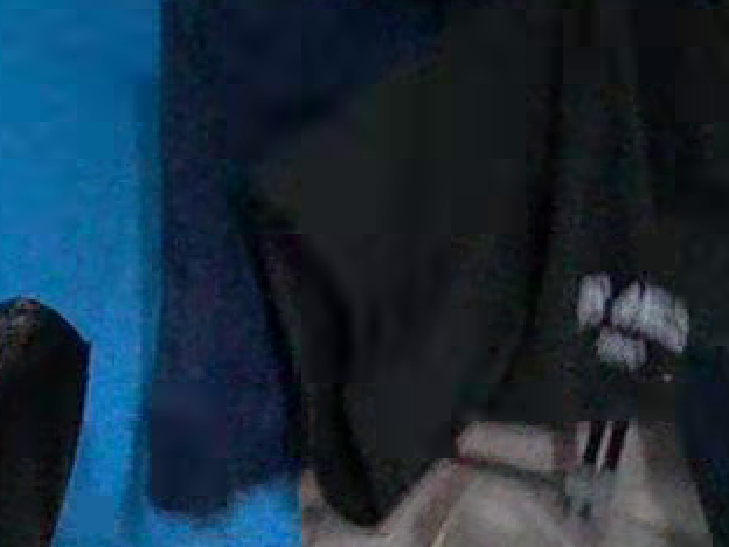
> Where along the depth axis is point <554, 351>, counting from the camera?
The camera is 23.6 in from point <554, 351>.
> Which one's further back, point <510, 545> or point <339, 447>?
Point <510, 545>, I'd say.
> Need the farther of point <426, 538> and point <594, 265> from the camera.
Farther: point <426, 538>
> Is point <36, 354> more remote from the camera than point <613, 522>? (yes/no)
No.
